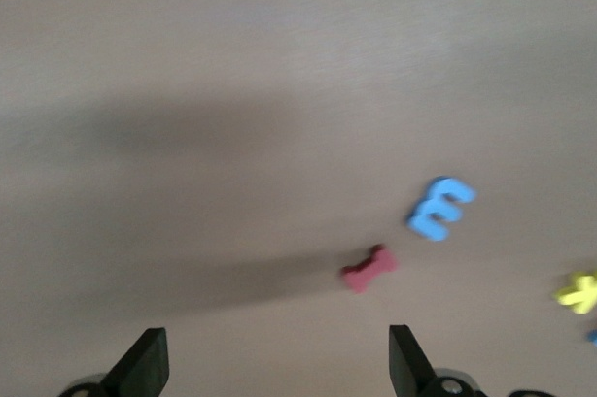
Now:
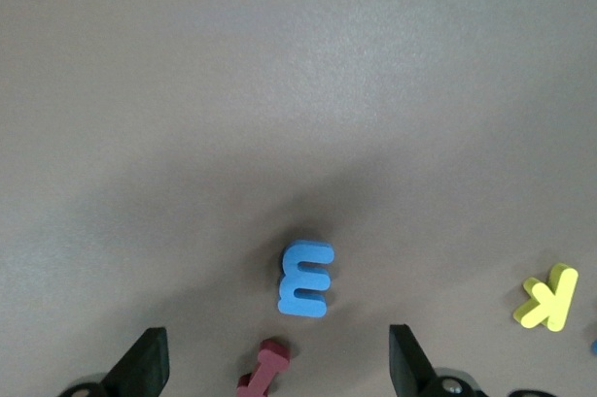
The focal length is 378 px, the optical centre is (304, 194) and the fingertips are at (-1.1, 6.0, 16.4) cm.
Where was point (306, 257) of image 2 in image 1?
[452, 191]
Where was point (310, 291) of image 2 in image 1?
[440, 219]
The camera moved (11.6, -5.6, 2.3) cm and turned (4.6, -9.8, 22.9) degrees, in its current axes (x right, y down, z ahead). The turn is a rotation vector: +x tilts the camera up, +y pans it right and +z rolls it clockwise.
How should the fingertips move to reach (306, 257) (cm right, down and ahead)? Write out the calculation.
Match in image 1: (452, 191)
Lens distortion: small
With the camera's turn undone = (452, 191) rotated by (-4.6, 9.8, -22.9) degrees = (522, 146)
Shift in x = 522 − 306 = 216 px
Pixels from centre = 522 − 304 = 218 px
Depth = (focal length × move right − pixels from centre × move ahead) ÷ shift = (378 × 11.6 − 218 × 2.3) ÷ 216 = (4384.8 − 501.4) ÷ 216 = 3883.4 ÷ 216 = 18.0 cm
Right of the camera = (x − centre x) × depth ÷ focal length = (306 − 304) × 18.0 ÷ 378 = 0.1 cm
Down from the camera = (y − centre y) × depth ÷ focal length = (257 − 194) × 18.0 ÷ 378 = 3.0 cm
Offset = (right, down, depth) − fingertips = (0.1, 3.0, 18.0) − (-1.1, 6.0, 16.4) = (1.2, -3.0, 1.6) cm
Would the fingertips close on that exact spot? no
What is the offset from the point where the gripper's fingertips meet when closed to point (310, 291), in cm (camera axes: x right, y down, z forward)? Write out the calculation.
Match in image 1: (440, 219)
Lens distortion: small
With the camera's turn undone = (440, 219) rotated by (-4.6, 9.8, -22.9) degrees = (523, 179)
Shift in x = 523 − 310 = 213 px
Pixels from centre = 523 − 304 = 219 px
Depth = (focal length × move right − pixels from centre × move ahead) ÷ shift = (378 × 11.6 − 219 × 2.3) ÷ 213 = (4384.8 − 503.7) ÷ 213 = 3881.1 ÷ 213 = 18.2 cm
Right of the camera = (x − centre x) × depth ÷ focal length = (310 − 304) × 18.2 ÷ 378 = 0.3 cm
Down from the camera = (y − centre y) × depth ÷ focal length = (291 − 194) × 18.2 ÷ 378 = 4.7 cm
Offset = (right, down, depth) − fingertips = (0.3, 4.7, 18.2) − (-1.1, 6.0, 16.4) = (1.4, -1.3, 1.8) cm
Would the fingertips close on that exact spot? no
